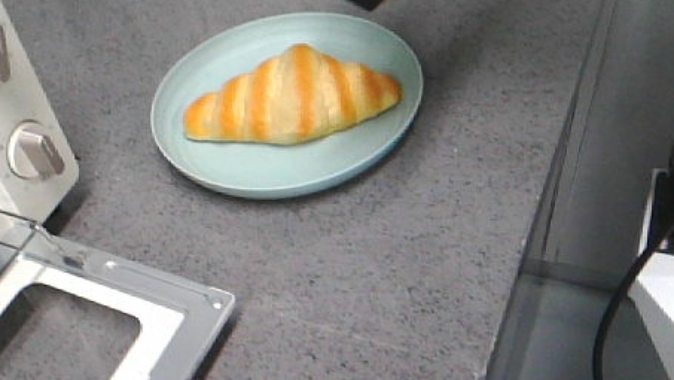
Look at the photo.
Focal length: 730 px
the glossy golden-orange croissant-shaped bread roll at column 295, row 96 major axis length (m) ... 0.143
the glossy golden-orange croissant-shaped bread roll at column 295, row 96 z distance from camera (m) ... 0.506
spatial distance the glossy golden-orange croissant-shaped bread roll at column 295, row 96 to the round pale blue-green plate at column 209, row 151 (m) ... 0.078
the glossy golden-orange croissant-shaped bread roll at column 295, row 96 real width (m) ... 0.065
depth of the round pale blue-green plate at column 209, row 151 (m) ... 0.542
